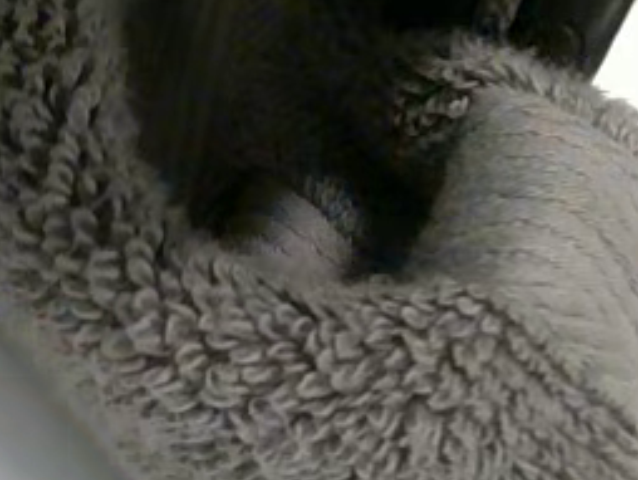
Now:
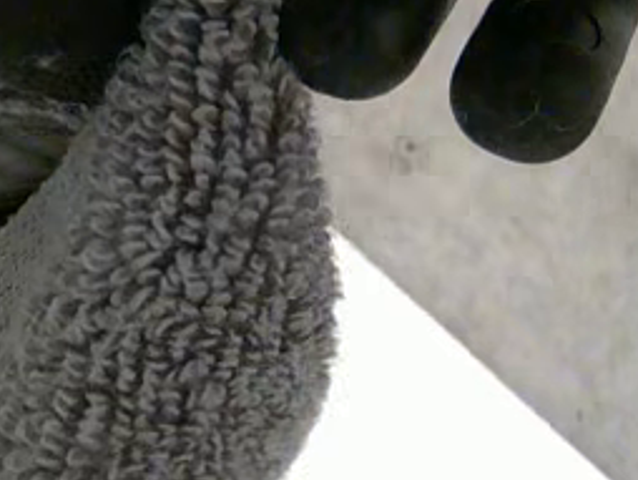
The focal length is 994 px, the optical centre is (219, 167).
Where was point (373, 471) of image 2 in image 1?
out of view
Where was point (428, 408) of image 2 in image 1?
out of view
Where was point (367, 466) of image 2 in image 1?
out of view
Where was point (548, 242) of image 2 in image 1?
out of view
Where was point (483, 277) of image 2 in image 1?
out of view
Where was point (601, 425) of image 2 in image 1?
out of view
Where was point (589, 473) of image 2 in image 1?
out of view
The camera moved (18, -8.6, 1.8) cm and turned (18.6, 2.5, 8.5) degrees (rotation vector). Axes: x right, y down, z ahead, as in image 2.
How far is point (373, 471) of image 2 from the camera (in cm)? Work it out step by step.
Same point in image 1: out of view, so can't triangulate
Depth by eye ~ 50.4 cm
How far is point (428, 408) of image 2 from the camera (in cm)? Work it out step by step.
Same point in image 1: out of view, so can't triangulate
Depth by eye ~ 56.8 cm
